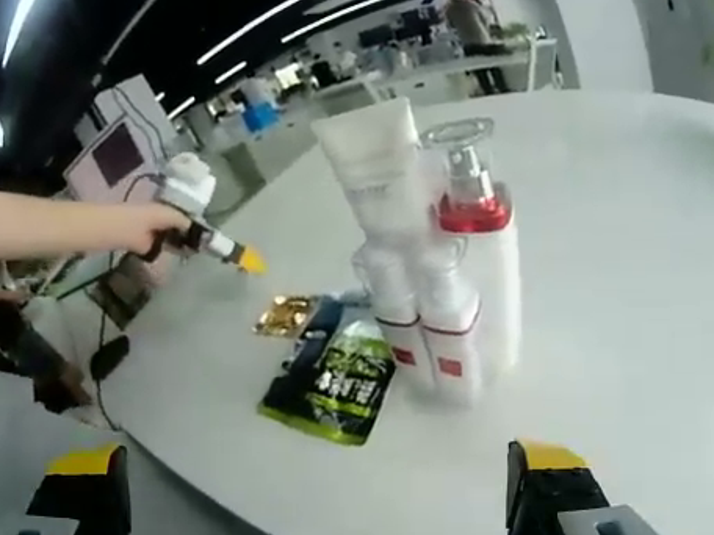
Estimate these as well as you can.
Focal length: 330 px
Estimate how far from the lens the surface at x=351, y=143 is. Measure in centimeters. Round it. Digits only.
17

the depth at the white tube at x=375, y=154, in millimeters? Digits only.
168

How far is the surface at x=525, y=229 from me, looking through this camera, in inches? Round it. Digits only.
13

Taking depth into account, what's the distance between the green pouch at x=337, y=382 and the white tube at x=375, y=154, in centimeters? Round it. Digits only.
18

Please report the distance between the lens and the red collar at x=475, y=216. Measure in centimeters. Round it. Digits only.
15

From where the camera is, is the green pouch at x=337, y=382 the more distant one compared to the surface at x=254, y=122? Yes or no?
no

